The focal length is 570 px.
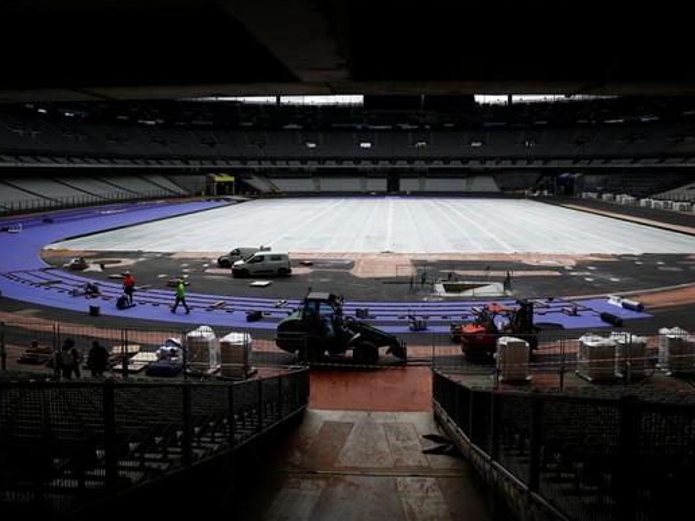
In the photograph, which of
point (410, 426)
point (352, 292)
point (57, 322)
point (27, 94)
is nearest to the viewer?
point (27, 94)

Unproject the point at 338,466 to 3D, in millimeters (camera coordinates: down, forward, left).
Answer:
(3207, 8805, 135)

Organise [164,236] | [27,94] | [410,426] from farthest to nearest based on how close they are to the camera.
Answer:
[164,236] > [410,426] > [27,94]

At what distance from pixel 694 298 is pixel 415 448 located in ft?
61.1

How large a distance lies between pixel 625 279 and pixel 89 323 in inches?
921

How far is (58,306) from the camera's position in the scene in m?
22.5

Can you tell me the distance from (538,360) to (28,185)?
67.0m

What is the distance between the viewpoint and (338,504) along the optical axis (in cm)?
736

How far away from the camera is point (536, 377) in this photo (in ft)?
49.4

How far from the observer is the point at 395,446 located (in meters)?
9.96

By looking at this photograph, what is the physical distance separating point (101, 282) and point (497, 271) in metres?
19.6

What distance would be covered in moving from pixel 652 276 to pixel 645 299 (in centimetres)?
525

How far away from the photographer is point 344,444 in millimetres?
10008

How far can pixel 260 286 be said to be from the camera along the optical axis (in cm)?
2645

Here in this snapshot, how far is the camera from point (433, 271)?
2943 cm

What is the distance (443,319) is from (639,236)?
28.2m

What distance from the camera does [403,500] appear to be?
7481 millimetres

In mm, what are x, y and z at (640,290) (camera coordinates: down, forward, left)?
(1294, 24628, -12798)

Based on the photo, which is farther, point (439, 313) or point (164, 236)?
point (164, 236)

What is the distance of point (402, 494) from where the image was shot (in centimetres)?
764

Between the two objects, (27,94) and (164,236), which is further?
(164,236)

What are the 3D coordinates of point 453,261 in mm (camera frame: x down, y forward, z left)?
(76, 31909, -5979)

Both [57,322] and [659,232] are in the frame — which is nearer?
[57,322]
